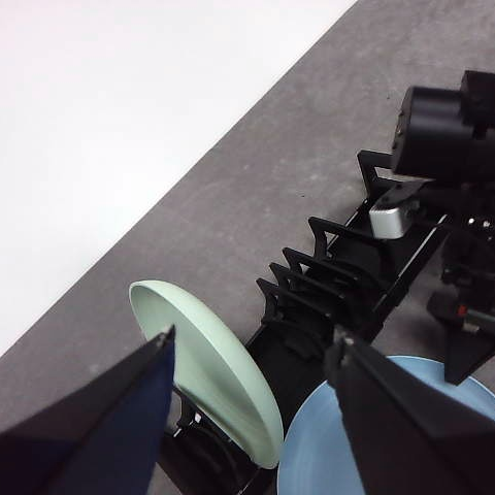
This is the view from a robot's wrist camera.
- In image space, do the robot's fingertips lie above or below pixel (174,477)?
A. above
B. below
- A.
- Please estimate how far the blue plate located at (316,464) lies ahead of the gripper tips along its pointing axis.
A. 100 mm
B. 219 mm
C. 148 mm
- B.
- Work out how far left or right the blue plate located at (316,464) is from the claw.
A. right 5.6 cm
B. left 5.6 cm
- A.
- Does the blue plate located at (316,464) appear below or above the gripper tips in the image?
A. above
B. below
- B.
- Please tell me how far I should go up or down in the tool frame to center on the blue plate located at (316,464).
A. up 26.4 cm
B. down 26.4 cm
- B.
